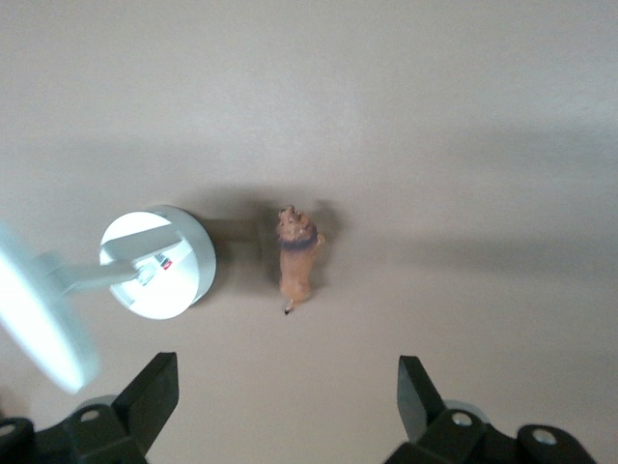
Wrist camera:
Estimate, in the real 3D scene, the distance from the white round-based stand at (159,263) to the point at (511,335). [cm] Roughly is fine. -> 36 cm
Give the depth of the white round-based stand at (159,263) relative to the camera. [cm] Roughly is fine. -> 40 cm
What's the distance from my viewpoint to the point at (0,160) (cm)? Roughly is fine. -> 44 cm
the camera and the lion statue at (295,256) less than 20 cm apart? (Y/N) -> N
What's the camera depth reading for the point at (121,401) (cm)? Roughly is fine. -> 12 cm
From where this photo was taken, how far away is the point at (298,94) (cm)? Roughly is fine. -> 34 cm
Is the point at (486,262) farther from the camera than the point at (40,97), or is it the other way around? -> the point at (40,97)
